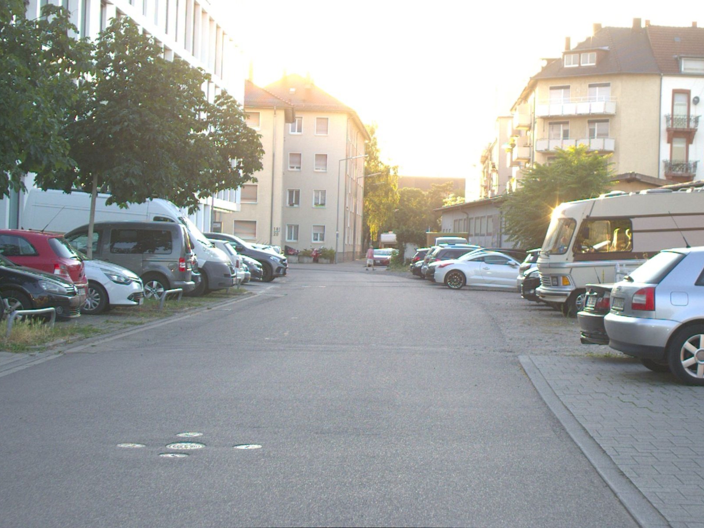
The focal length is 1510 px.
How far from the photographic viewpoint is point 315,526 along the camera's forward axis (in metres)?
7.95

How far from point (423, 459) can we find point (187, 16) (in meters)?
62.5

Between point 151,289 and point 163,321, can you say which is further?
point 151,289

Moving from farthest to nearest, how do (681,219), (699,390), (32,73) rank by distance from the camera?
(681,219) → (32,73) → (699,390)

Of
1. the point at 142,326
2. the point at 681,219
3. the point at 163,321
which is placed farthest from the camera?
the point at 681,219

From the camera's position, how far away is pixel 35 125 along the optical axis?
20443 millimetres

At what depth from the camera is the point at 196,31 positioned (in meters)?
73.5

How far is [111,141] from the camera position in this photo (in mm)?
30305

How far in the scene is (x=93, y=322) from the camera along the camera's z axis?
23845 mm

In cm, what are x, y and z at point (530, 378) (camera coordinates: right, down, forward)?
(190, 121, 1604)

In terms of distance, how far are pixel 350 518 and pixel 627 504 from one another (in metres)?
1.66

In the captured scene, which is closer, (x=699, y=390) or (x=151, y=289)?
(x=699, y=390)

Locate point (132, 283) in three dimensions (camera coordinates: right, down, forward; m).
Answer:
(-4.09, 0.36, 28.12)

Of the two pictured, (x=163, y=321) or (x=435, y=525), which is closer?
(x=435, y=525)

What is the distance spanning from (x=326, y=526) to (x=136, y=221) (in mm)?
25818

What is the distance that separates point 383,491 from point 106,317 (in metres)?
17.7

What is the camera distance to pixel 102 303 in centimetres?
2803

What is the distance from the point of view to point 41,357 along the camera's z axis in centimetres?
1834

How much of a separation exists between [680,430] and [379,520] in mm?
4393

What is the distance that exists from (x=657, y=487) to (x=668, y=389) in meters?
5.80

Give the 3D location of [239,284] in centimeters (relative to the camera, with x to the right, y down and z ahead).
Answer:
(-304, 56, 4052)

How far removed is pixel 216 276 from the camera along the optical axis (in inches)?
1497

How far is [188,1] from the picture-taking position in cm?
7083
